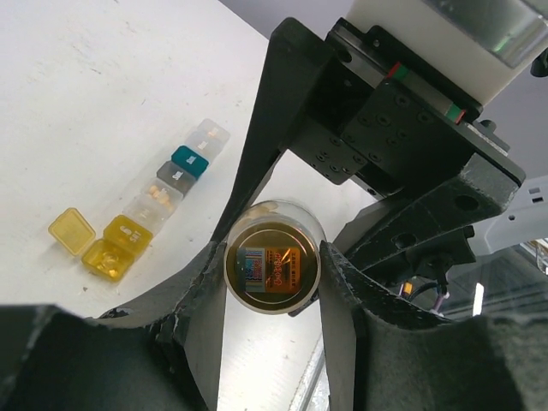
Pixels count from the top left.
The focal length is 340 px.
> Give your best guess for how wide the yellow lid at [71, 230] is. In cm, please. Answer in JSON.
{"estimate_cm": 2.8}
